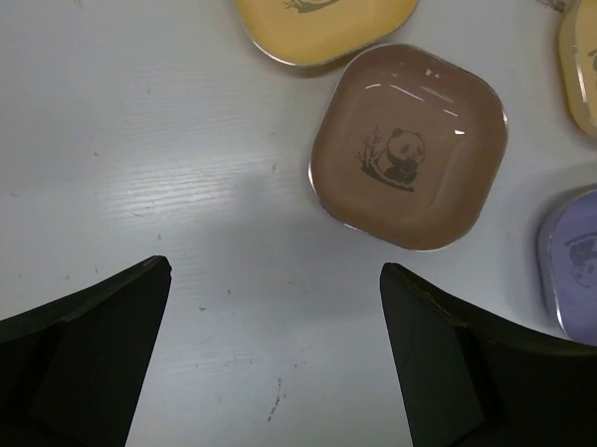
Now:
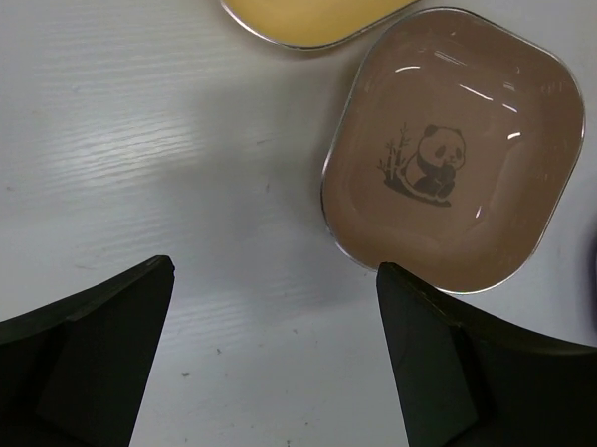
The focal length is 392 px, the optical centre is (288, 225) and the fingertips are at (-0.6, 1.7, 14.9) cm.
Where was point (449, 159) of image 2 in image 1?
[411, 155]
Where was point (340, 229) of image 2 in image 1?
[329, 201]
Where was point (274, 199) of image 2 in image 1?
[279, 178]
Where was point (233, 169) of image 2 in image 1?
[251, 152]
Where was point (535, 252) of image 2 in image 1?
[478, 222]
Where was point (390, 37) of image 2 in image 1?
[357, 62]
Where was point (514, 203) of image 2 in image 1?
[460, 186]
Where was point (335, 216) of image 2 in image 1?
[325, 190]
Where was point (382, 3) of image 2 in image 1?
[354, 41]
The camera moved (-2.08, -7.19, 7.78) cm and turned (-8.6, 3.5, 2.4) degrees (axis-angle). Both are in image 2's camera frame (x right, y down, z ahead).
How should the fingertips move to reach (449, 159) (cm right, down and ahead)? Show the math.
Same point in image 1: (411, 155)
Lens distortion: small
Corrected for the turn = (411, 155) rotated by (8.6, -3.5, -2.4) degrees = (385, 89)
Disparity in y = 89 - 159 = -70 px
Pixels from centre = 89 - 225 = -136 px
Depth = (focal length * move down - pixels from centre * move ahead) / disparity = (392 * (-7.19) - (-136) * 7.78) / (-70) = (-2818.48 - (-1058.08)) / (-70) = -1760.4 / (-70) = 25.1 cm
Right of the camera = (x - centre x) * depth / focal length = (449 - 288) * 25.1 / 392 = 10.3 cm
Down from the camera = (y - centre y) * depth / focal length = (159 - 225) * 25.1 / 392 = -4.2 cm
Offset = (right, down, depth) - fingertips = (10.3, -4.2, 25.1) - (-0.6, 1.7, 14.9) = (10.9, -5.9, 10.2) cm
Would closing now pinch that exact spot? no
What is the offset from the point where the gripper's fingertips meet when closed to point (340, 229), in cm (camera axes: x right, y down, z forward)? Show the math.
Same point in image 1: (329, 201)
Lens distortion: small
Corrected for the turn = (329, 201) rotated by (8.6, -3.5, -2.4) degrees = (303, 140)
Disparity in y = 140 - 229 = -89 px
Pixels from centre = 140 - 225 = -85 px
Depth = (focal length * move down - pixels from centre * move ahead) / disparity = (392 * (-7.19) - (-85) * 7.78) / (-89) = (-2818.48 - (-661.3)) / (-89) = -2157.18 / (-89) = 24.2 cm
Right of the camera = (x - centre x) * depth / focal length = (340 - 288) * 24.2 / 392 = 3.2 cm
Down from the camera = (y - centre y) * depth / focal length = (229 - 225) * 24.2 / 392 = 0.2 cm
Offset = (right, down, depth) - fingertips = (3.2, 0.2, 24.2) - (-0.6, 1.7, 14.9) = (3.8, -1.5, 9.3) cm
Would closing now pinch that exact spot? no
